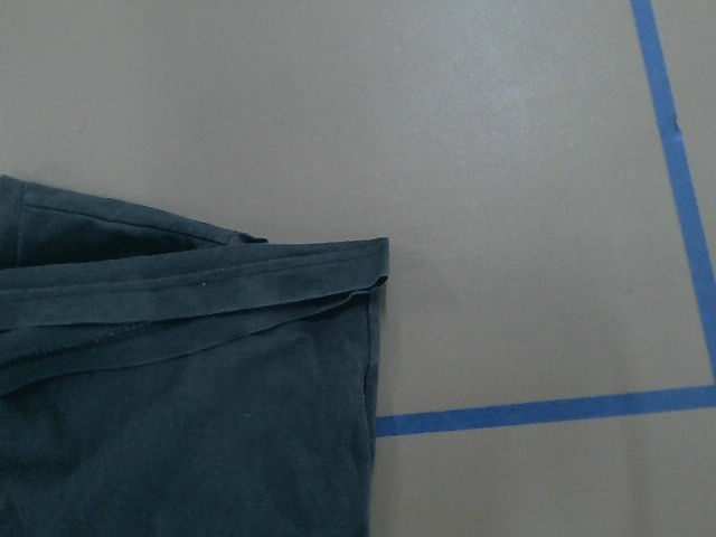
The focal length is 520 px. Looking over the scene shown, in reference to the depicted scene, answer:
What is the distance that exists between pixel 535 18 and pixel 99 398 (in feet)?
1.010

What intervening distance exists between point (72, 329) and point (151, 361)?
1.84 inches

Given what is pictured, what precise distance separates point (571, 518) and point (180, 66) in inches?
12.52

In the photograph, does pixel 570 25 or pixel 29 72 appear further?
pixel 29 72

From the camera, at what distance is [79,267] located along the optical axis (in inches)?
11.16

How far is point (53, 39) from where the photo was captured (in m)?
0.325

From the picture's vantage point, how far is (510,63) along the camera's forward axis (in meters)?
0.278

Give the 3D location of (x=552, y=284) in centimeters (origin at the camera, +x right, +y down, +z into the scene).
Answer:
(9.5, 0.9, 25.4)

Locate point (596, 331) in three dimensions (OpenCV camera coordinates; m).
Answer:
(0.113, 0.031, 0.247)

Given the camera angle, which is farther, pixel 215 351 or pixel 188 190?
pixel 188 190

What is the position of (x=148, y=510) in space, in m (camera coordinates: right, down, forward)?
(-0.104, 0.120, 0.255)

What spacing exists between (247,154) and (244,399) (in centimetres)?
13.4

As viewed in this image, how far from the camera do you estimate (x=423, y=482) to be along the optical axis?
247 mm

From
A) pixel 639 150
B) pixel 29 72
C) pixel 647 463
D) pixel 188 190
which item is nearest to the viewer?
pixel 647 463

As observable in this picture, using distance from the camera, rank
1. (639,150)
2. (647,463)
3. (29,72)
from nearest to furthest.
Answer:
(647,463) < (639,150) < (29,72)

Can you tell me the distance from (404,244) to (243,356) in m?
0.100

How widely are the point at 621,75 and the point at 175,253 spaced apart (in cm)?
25.2

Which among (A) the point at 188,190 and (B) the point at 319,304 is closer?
(B) the point at 319,304

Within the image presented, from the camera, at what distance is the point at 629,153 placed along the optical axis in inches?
10.23

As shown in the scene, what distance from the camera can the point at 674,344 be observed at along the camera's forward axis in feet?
0.791

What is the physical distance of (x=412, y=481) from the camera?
0.813ft

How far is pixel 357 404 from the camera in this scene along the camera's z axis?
9.98 inches

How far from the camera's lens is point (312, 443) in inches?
9.94
